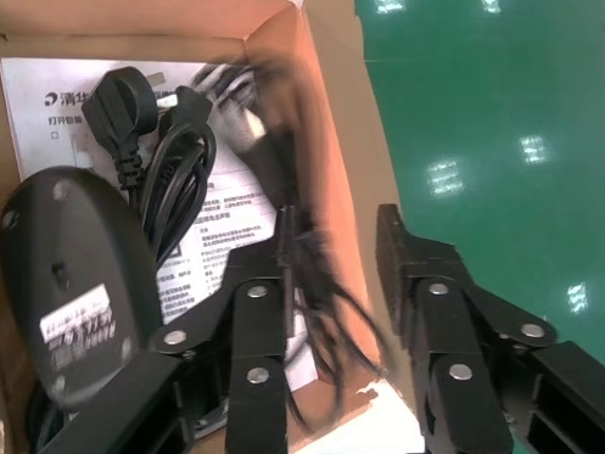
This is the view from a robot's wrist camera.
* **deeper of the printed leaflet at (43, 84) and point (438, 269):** the printed leaflet at (43, 84)
